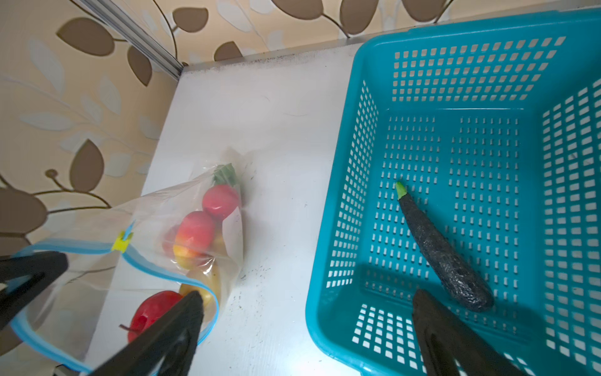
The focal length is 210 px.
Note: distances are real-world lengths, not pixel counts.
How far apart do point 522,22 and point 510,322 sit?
309 mm

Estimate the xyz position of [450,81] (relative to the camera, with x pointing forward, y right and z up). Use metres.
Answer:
(0.288, 0.195, 0.129)

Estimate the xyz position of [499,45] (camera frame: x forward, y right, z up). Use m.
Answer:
(0.240, 0.218, 0.146)

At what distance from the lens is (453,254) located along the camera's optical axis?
24.5cm

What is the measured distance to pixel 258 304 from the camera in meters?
0.35

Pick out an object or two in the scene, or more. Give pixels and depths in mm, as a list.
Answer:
- turquoise basket (358, 130): 280 mm

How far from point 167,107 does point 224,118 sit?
0.29 meters

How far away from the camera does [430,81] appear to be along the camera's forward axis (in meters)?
0.30

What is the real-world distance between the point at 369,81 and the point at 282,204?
0.754 ft

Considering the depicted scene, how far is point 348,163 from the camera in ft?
0.86

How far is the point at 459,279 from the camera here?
236 mm

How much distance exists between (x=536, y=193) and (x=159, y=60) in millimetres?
842

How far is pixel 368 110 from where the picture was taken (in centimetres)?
30.6

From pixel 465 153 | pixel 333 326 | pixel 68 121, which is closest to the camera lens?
pixel 333 326

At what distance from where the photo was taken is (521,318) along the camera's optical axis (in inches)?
9.33

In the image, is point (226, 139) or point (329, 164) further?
point (226, 139)

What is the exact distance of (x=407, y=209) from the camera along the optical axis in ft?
0.94

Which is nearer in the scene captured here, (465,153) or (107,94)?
(465,153)
